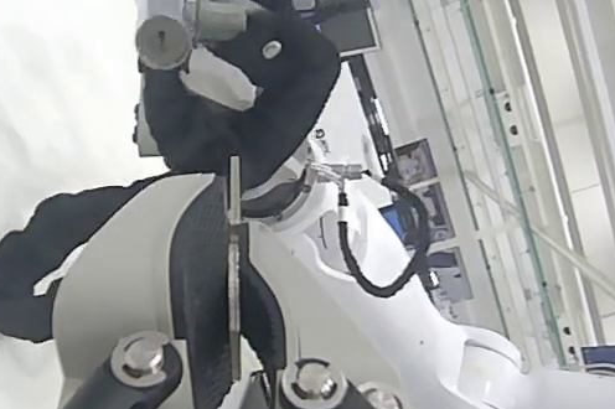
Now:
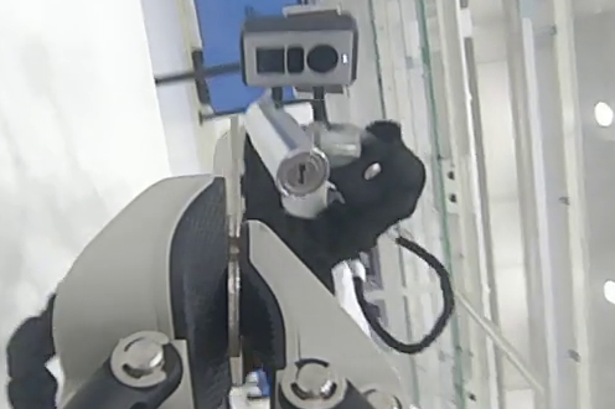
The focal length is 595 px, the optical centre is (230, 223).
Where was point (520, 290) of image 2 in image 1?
[601, 213]
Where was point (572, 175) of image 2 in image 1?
out of view
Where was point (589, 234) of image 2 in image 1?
out of view
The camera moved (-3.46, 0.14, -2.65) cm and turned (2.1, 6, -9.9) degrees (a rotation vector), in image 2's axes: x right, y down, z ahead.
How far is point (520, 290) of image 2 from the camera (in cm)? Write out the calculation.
Same point in image 1: (601, 213)
Lens distortion: too large to triangulate
Depth: about 539.7 cm
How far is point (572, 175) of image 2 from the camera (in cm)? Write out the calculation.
Same point in image 1: out of view, so can't triangulate
Depth: about 468.7 cm
